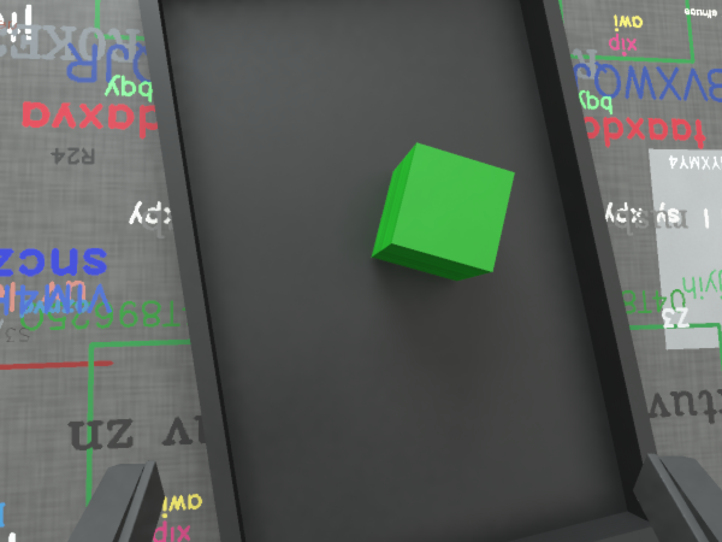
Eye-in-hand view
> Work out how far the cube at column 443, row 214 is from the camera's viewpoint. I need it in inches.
6.2 in
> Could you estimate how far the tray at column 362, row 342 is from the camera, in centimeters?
18.0 cm
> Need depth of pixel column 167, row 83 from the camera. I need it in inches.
6.5 in
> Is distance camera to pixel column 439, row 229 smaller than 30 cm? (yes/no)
yes
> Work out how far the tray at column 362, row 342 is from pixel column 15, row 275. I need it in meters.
0.107 m
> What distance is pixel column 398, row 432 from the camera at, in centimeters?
17.9 cm
